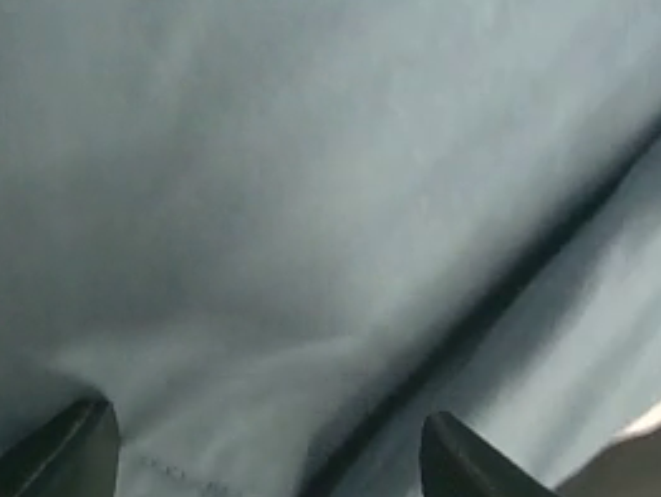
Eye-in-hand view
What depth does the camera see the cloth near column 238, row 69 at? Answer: 118 mm
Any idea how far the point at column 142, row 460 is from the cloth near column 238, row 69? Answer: 77 mm
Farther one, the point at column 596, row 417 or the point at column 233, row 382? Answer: the point at column 596, row 417
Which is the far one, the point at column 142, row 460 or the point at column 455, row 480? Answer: the point at column 142, row 460
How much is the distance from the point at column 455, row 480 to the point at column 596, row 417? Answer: 116 mm
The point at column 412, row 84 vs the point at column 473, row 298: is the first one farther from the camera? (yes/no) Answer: no
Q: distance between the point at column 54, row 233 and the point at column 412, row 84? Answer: 51 mm
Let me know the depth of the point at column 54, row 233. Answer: 121 mm
